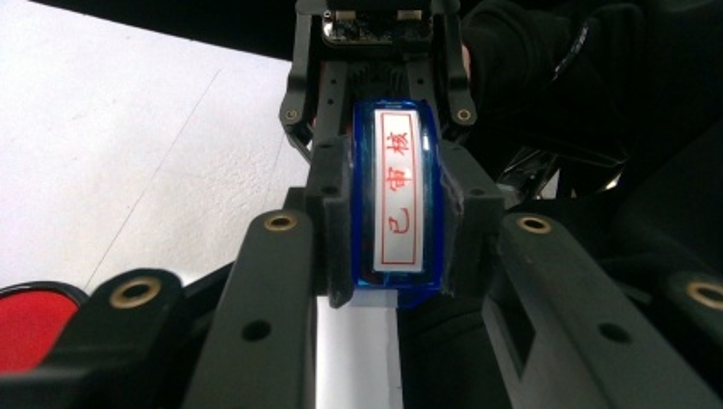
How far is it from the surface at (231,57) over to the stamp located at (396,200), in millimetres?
443 mm
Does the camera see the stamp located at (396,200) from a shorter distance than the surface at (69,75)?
yes
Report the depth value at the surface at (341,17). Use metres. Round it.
0.16 m
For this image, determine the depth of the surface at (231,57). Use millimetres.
462 mm
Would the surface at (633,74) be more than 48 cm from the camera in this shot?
no
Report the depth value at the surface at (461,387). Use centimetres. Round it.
24 cm
